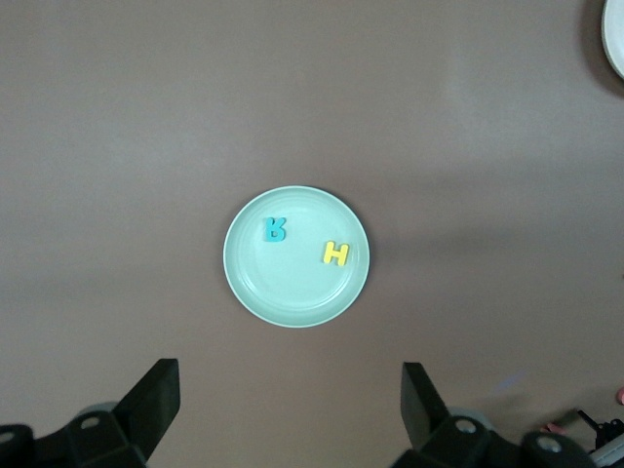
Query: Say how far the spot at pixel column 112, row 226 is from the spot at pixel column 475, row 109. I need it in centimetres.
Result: 53.0 cm.
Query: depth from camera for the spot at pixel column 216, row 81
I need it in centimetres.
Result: 49.9 cm.
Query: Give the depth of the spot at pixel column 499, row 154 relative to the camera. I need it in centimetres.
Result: 52.3 cm.
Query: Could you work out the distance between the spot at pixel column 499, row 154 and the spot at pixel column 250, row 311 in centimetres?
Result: 42.0 cm.
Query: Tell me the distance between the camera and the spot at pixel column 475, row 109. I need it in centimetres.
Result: 51.2 cm.
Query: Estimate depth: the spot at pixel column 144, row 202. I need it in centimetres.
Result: 52.7 cm.
